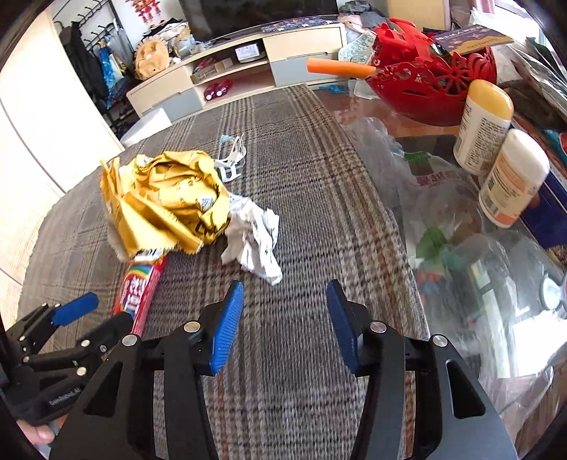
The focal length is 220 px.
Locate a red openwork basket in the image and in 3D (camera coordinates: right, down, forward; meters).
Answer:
(425,92), at (0.152, -0.150, 0.159)

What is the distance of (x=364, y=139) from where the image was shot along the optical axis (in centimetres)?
33.0

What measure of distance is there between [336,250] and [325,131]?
155 millimetres

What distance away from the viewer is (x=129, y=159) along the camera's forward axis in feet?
1.17

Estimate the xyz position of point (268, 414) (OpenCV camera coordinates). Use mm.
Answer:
(-9, 115, 101)

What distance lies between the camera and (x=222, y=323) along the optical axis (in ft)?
0.25

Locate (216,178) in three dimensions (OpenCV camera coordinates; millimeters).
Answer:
(-45, -36, 138)

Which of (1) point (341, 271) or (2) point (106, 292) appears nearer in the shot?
(1) point (341, 271)

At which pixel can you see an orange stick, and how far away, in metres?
(340,69), 0.214 metres

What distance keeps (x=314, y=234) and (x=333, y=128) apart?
5.71 inches

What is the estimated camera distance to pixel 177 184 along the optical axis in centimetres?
12.6

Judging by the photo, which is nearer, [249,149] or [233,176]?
[233,176]

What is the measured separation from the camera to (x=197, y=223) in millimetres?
130

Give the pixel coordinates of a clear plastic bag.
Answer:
[443, 198]

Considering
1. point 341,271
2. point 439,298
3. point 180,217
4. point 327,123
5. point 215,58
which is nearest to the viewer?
point 180,217

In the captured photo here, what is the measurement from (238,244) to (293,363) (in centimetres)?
8.8

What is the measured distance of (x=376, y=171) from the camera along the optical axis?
0.31 m

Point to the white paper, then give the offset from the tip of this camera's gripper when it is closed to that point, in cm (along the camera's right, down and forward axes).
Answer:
[256, 244], offset (-1.8, -2.9, 1.0)

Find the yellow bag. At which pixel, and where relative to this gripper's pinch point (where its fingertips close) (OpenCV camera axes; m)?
(166, 198), offset (-0.073, -0.058, -0.010)

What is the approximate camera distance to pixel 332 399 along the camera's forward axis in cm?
10.0

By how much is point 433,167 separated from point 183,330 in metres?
0.40

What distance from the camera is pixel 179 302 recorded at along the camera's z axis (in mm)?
160
